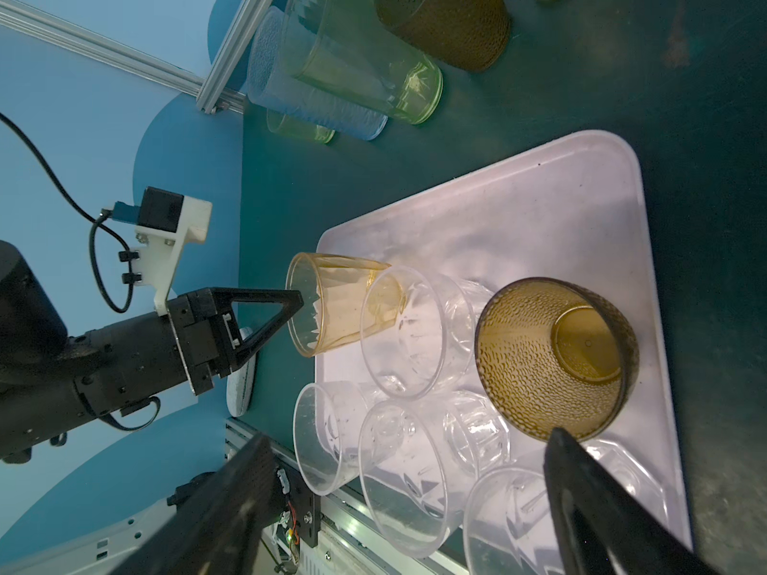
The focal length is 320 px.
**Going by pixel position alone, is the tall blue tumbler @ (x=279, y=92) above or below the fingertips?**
Above.

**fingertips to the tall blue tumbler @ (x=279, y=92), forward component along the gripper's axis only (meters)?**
0.28 m.

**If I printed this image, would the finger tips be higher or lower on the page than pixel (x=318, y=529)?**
Higher.

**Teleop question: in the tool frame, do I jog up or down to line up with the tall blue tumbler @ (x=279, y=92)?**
Up.

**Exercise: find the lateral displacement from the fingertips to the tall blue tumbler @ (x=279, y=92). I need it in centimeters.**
11 cm left.

